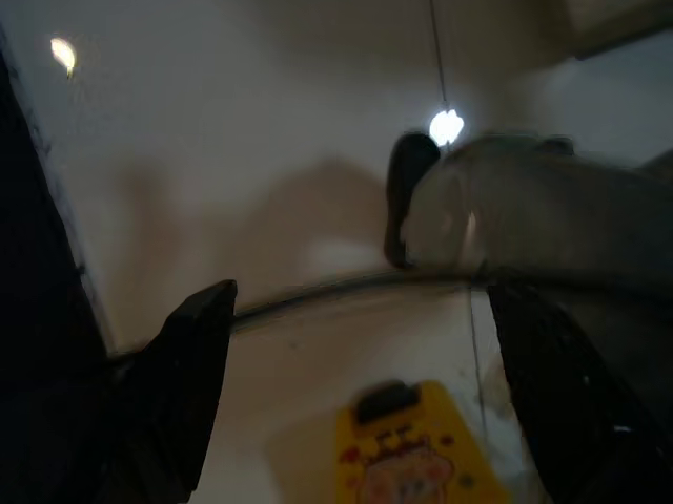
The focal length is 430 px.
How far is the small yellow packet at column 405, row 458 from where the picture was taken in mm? 530 mm
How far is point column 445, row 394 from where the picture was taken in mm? 646 mm
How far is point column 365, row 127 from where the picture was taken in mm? 563 mm
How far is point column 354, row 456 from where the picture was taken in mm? 568 mm
